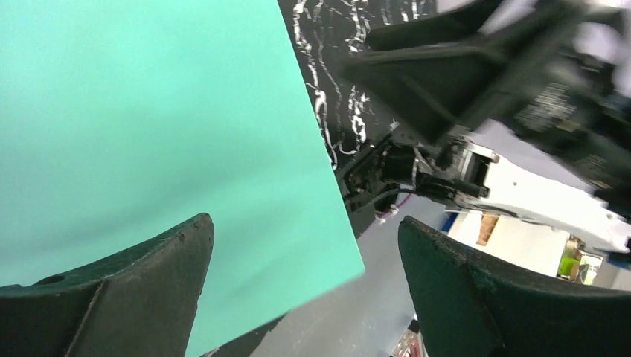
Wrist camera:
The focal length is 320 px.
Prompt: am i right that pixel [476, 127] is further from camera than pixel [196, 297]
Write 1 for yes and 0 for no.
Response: 1

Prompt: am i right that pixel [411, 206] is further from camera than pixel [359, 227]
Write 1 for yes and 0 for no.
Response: 1

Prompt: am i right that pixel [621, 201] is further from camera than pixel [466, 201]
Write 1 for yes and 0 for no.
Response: 0

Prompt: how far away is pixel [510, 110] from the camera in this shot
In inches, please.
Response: 8.3

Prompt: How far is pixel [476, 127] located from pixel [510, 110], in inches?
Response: 1.0

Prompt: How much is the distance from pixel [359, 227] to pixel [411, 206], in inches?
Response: 7.0

